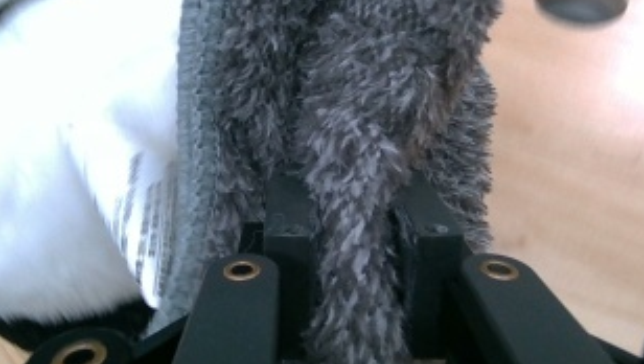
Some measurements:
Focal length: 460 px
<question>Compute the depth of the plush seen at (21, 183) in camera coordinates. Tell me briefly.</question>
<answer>Roughly 12.7 cm.</answer>
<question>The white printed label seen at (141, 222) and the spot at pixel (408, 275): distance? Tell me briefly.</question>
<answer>Around 6.2 cm.</answer>
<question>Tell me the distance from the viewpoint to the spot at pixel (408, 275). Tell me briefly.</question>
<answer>It's roughly 7.8 cm from the lens.</answer>
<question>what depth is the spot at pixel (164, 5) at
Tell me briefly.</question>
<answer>About 16.7 cm from the camera.</answer>
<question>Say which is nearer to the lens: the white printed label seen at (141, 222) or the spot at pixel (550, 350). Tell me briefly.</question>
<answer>The spot at pixel (550, 350), by the look of it.</answer>
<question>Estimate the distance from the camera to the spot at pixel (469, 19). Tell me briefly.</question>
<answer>8.7 cm or so.</answer>
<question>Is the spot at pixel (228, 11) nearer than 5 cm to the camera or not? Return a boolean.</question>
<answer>false</answer>
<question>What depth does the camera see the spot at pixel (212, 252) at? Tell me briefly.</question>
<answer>I'd say 9.3 cm.</answer>
